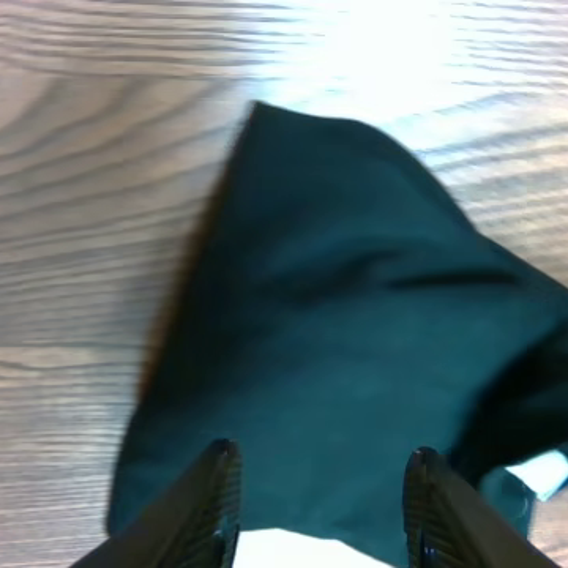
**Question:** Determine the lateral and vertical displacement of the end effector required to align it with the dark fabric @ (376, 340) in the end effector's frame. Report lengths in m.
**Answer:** Go 0.024 m right and 0.059 m down.

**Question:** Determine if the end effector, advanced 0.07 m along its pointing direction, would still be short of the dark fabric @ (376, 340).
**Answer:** Yep

